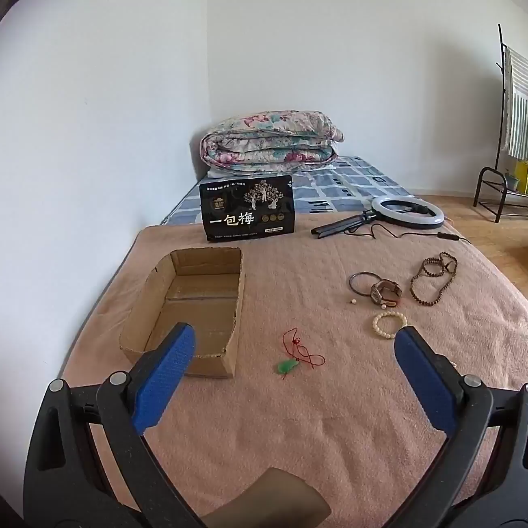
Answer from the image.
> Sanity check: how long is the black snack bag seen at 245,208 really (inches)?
It's 9.3 in long.
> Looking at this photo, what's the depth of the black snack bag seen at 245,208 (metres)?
About 0.616 m from the camera.
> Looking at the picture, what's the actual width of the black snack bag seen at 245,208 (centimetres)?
I'd put it at 15.3 cm.
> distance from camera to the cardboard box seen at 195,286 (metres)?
Estimated at 0.475 m.
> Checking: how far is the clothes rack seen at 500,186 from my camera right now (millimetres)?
That's 1488 mm.
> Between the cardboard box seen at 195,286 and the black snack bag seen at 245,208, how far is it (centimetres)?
Roughly 24.3 cm in a straight line.
